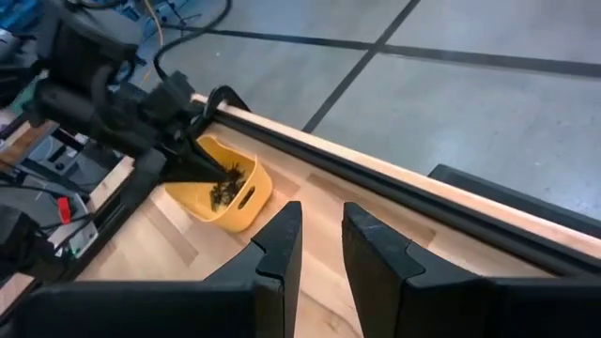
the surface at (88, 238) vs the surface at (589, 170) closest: The surface at (88, 238)
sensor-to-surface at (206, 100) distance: 61.5 centimeters
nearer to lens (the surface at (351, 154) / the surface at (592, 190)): The surface at (351, 154)
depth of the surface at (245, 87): 230.9 centimeters
